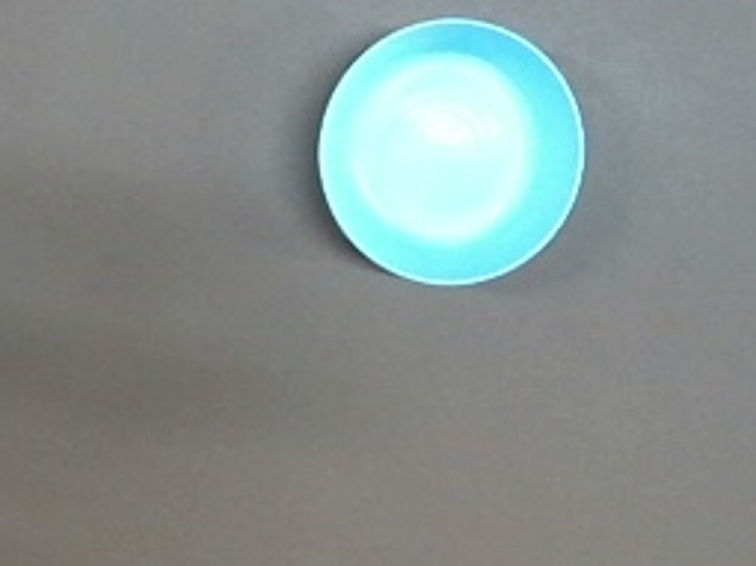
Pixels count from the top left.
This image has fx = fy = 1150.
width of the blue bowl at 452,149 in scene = 12 cm.
